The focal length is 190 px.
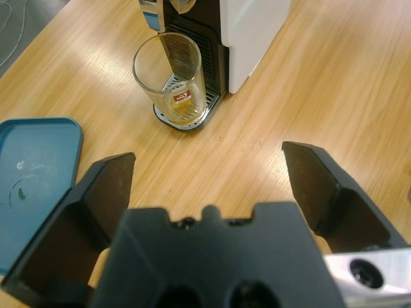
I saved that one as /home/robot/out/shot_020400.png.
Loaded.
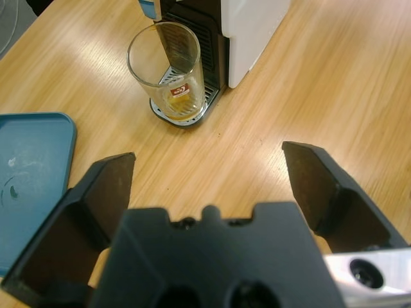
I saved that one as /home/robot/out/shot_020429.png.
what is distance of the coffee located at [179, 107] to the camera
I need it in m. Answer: ~0.217 meters
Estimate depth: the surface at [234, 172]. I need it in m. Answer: ~0.263 meters
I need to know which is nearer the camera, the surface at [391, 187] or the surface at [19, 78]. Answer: The surface at [391, 187]
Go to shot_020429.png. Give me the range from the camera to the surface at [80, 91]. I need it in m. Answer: ~0.308 meters
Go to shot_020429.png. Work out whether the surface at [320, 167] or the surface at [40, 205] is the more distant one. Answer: The surface at [40, 205]
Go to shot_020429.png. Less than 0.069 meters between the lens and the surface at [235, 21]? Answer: No
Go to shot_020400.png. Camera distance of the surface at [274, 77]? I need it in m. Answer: ~0.301 meters
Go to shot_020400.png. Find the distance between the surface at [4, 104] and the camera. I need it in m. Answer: ~0.334 meters
